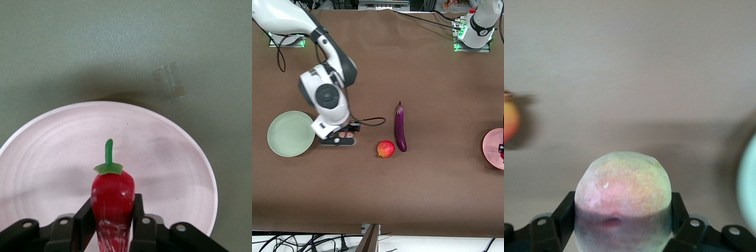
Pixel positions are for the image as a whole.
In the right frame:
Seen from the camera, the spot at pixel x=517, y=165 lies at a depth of 29.5cm.
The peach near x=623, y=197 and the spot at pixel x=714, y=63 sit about 22.7cm from each other.
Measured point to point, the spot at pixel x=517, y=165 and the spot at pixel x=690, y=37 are 29.8cm apart.
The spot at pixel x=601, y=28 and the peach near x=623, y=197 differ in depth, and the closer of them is the peach near x=623, y=197.
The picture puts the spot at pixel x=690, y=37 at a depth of 26.6cm.
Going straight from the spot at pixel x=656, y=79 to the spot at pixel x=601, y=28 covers 9.7cm.
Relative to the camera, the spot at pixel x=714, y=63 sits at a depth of 26.9cm.
